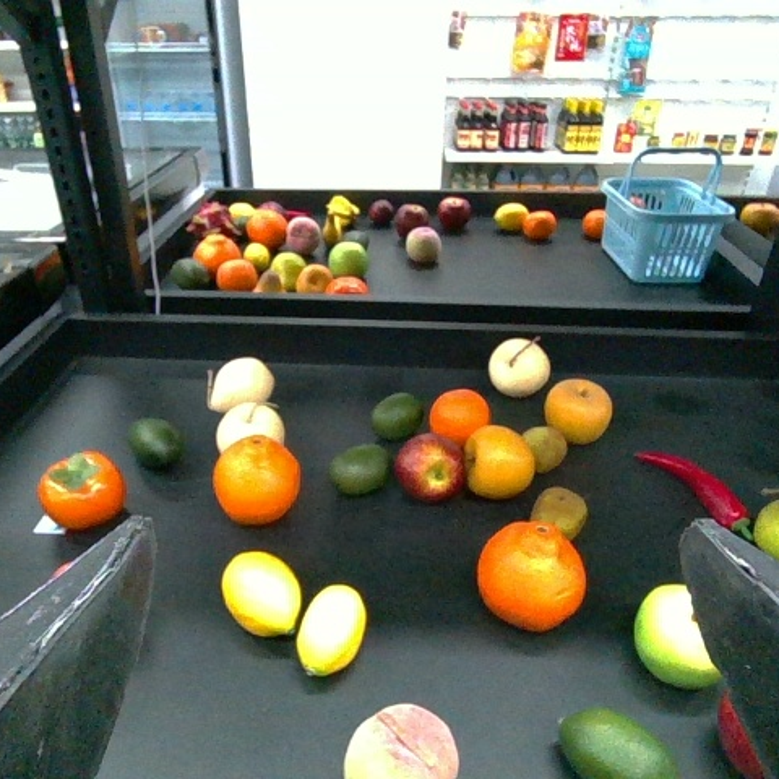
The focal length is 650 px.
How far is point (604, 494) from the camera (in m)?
0.797
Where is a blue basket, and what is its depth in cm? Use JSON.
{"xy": [669, 226], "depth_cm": 145.2}
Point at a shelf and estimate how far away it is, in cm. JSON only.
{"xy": [474, 698], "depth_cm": 56.1}
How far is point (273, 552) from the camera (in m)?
0.714
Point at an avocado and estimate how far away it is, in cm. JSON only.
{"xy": [617, 745], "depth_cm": 47.6}
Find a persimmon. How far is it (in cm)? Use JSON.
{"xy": [81, 490], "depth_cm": 70.2}
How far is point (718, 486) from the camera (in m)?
0.771
